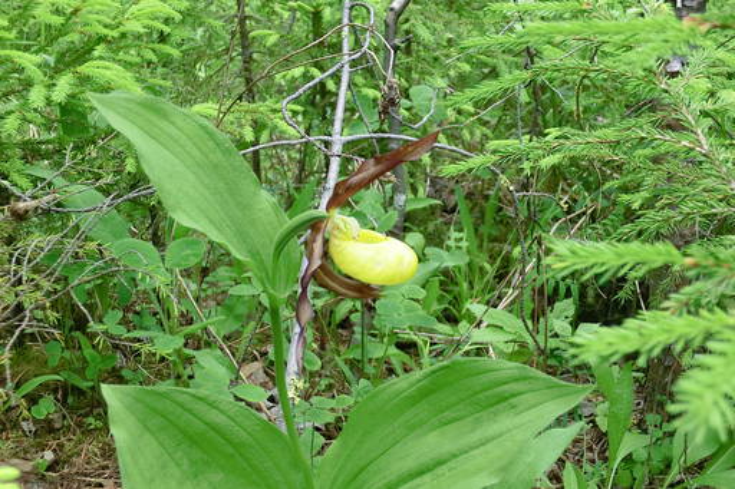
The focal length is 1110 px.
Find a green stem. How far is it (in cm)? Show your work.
Location: (283, 386)
Opposite edges: (269, 294), (307, 486)
Apparent size = √((307 - 269)² + (486 - 294)²) = 196 px
Real size ≈ 7.3 cm
Depth = focal length × real size / apparent size = 1110 × 7.3 / 196 = 41.3 cm
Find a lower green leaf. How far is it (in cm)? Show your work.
Location: (445, 428)
Opposite edges: (319, 468), (589, 387)
Apparent size = √((589 - 319)² + (468 - 387)²) = 282 px
Real size ≈ 10.7 cm
Depth = focal length × real size / apparent size = 1110 × 10.7 / 282 = 42.1 cm
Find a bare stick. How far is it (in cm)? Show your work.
Location: (355, 138)
Opposite edges: (243, 149), (475, 155)
Apparent size = √((475 - 243)² + (155 - 149)²) = 232 px
Real size ≈ 11.3 cm
Depth = focal length × real size / apparent size = 1110 × 11.3 / 232 = 54.1 cm
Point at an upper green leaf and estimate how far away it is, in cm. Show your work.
Location: (204, 181)
Opposite edges: (118, 93), (295, 278)
Apparent size = √((295 - 118)² + (278 - 93)²) = 256 px
Real size ≈ 9.3 cm
Depth = focal length × real size / apparent size = 1110 × 9.3 / 256 = 40.3 cm
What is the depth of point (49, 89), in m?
0.488
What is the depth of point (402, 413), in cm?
42.2
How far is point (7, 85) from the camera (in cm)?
51.4
